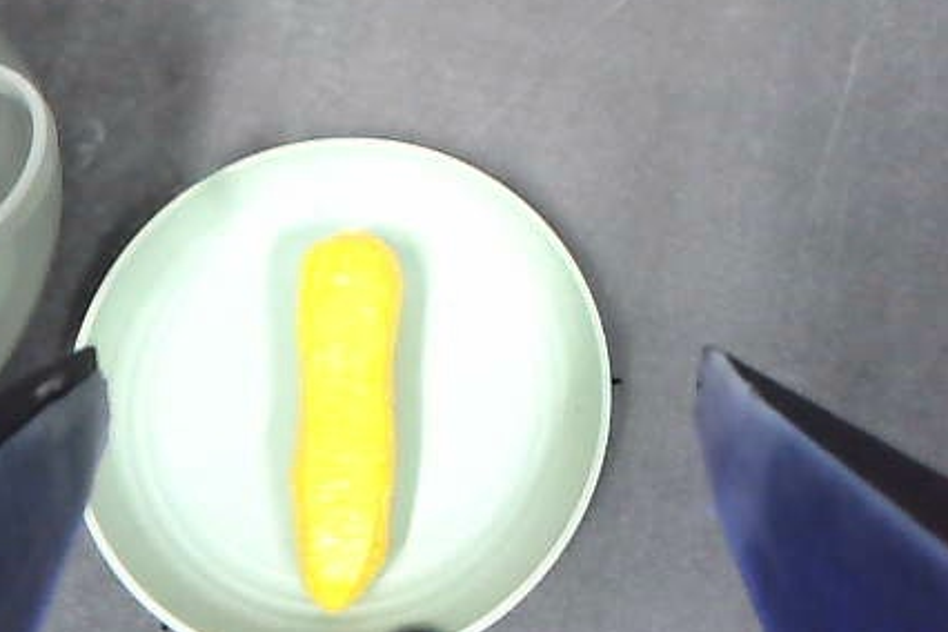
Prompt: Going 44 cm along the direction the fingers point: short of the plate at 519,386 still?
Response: No.

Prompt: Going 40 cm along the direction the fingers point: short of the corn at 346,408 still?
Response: No.

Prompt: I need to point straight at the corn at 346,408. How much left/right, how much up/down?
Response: Left: 1.9 cm, then down: 12.9 cm.

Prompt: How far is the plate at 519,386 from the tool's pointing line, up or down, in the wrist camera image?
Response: Down: 14.1 cm.

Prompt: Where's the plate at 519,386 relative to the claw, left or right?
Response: Right.

